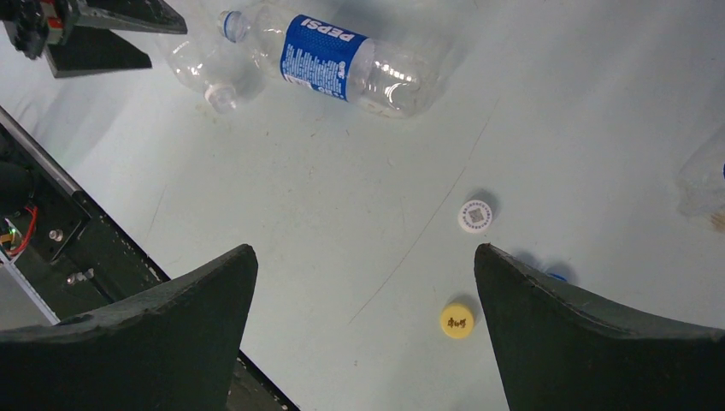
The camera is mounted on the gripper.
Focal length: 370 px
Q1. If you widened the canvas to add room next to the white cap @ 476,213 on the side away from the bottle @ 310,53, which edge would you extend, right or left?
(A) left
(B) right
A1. B

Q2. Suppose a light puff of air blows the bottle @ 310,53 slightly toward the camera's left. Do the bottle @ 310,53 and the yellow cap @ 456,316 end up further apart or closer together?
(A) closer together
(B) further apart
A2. B

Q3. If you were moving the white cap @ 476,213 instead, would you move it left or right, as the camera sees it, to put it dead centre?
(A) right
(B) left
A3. B

